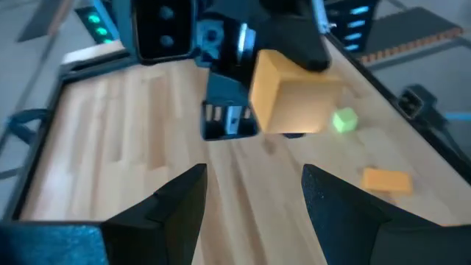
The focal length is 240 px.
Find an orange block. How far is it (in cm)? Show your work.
Location: (380, 180)
Edge pixels: (386, 191), (388, 170)
Apparent size = sqrt((388 - 386)^2 + (191 - 170)^2) = 21 px
Real size ≈ 3.3 cm
Distance = focal length * real size / apparent size = 240 * 3.3 / 21 = 37.7 cm
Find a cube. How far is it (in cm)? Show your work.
Location: (346, 118)
Edge pixels: (342, 108), (347, 131)
Apparent size = sqrt((347 - 342)^2 + (131 - 108)^2) = 24 px
Real size ≈ 4.1 cm
Distance = focal length * real size / apparent size = 240 * 4.1 / 24 = 41.0 cm
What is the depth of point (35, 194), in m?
0.460
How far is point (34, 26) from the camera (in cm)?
337.3
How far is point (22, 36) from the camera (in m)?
3.223
